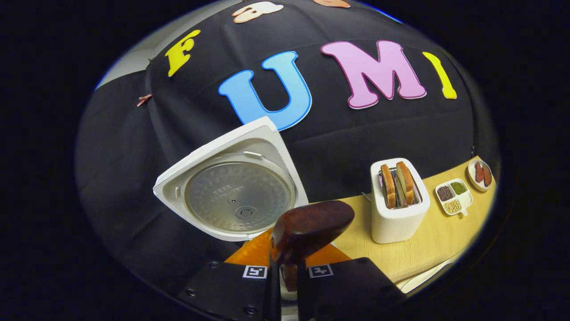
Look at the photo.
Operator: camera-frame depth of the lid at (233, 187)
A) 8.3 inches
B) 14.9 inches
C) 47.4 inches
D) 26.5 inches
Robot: A
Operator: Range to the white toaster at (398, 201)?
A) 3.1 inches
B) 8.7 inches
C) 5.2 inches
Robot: B
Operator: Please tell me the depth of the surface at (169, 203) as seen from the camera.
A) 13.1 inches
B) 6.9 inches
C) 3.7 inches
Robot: B
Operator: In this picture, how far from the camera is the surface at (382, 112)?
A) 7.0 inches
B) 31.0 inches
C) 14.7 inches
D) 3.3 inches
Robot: C
